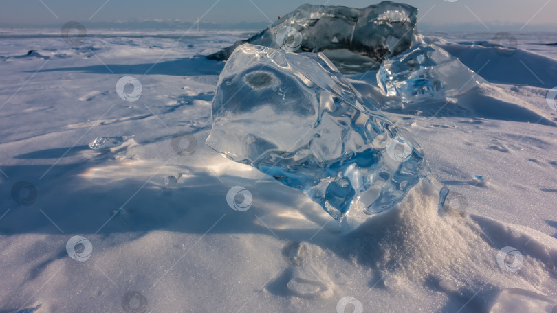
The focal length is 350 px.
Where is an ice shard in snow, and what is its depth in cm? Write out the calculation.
Location: (312, 132)
Endpoints: (219, 77), (407, 190)
Size in pixels = √((407 − 219)² + (190 − 77)²) = 219 px
Physical size ≈ 47.2 cm
Depth = focal length × physical size ÷ size in pixels = 350 × 47.2 ÷ 219 = 75.4 cm
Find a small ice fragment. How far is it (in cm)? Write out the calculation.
Location: (425, 75)
Endpoints: (377, 73), (484, 80)
Size in pixels = √((484 − 377)² + (80 − 73)²) = 107 px
Physical size ≈ 52.9 cm
Depth = focal length × physical size ÷ size in pixels = 350 × 52.9 ÷ 107 = 173.0 cm
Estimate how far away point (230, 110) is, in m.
0.793
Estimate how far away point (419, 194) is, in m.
0.753
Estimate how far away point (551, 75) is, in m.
2.165
